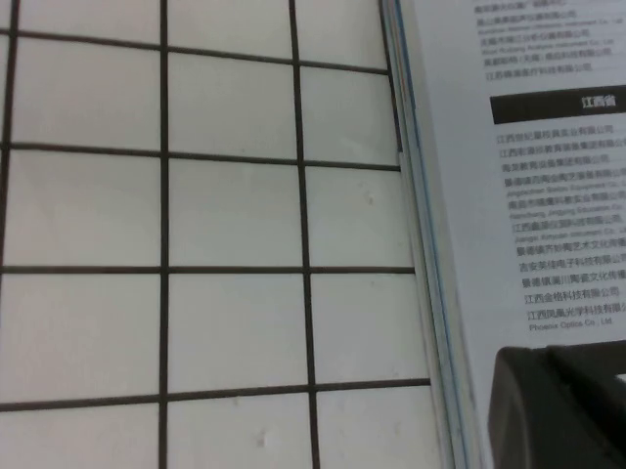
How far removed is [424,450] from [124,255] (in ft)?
0.523

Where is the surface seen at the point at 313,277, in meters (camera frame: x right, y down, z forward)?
(0.002, 0.016, 0.273)

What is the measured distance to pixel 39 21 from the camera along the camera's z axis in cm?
25.8

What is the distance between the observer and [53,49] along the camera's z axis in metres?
0.257

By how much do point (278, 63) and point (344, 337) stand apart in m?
0.140

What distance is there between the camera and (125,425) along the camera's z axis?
0.240 m

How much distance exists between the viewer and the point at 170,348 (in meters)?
0.248

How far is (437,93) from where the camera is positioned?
11.37 inches

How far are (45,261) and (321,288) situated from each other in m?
0.118

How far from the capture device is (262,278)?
0.873ft

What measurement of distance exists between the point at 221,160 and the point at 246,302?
0.068m

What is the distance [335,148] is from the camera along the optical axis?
0.292 meters

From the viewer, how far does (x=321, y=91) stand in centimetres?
29.7

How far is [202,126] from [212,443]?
0.460 feet

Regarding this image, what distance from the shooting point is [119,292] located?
0.820 feet

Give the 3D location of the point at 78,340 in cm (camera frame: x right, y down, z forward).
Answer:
(-9.4, 4.0, 24.2)

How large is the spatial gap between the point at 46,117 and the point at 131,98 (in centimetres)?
3.7

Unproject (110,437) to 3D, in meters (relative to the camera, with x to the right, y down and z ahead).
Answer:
(-0.079, 0.078, 0.237)
